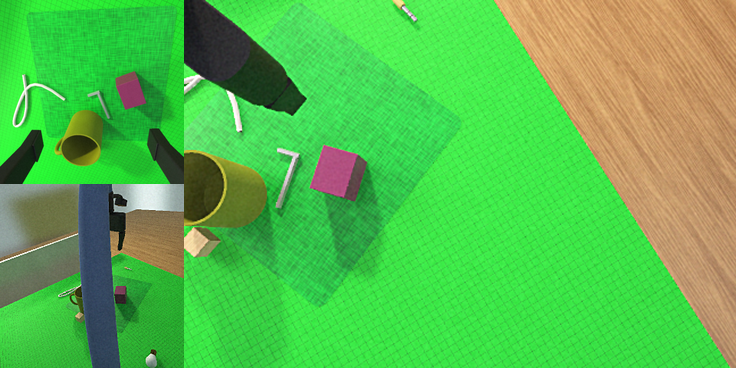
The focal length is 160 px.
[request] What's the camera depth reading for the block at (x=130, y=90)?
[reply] 13.1 inches
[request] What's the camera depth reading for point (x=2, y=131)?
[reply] 19.2 inches
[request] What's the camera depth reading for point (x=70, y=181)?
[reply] 21.2 inches
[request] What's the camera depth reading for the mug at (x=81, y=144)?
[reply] 16.8 inches
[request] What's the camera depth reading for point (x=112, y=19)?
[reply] 13.3 inches
